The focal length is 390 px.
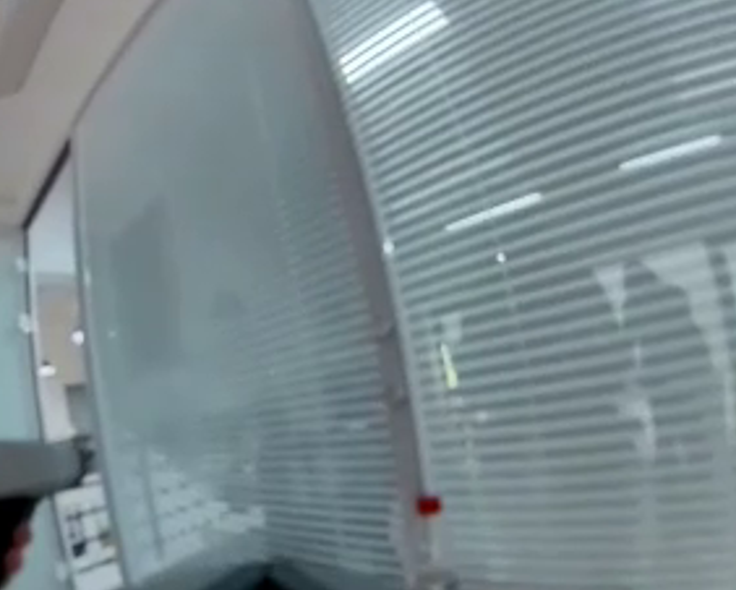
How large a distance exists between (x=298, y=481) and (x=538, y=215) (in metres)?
0.56

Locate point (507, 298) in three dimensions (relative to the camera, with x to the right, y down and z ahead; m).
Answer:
(0.177, 0.002, 0.512)

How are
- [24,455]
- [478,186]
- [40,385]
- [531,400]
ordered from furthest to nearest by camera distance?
[40,385], [478,186], [531,400], [24,455]

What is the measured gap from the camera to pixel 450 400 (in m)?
0.53

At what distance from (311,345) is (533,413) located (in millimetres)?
355

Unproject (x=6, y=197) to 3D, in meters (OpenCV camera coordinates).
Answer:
(-2.121, -0.732, 1.776)

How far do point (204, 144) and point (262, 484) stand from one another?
0.76 metres

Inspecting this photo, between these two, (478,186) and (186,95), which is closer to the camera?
(478,186)

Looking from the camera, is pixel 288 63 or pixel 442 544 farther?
pixel 288 63

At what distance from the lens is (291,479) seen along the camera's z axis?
25.49 inches

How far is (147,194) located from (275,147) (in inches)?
18.29

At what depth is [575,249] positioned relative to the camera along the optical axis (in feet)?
1.56

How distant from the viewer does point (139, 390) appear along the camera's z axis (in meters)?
0.93

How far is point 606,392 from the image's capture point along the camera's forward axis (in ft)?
1.44

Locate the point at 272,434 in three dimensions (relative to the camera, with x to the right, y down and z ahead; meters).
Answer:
(-0.170, 0.257, 0.679)

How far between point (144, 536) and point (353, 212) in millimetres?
1075

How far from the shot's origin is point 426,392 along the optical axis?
55.0 cm

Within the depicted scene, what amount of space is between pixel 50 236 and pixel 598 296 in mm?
2494

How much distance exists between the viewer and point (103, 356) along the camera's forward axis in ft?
3.43

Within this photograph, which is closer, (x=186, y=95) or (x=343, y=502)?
(x=343, y=502)

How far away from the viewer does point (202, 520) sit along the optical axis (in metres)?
0.76

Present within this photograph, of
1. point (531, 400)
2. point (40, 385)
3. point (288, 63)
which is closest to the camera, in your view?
point (531, 400)

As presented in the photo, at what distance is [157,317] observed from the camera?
0.89m
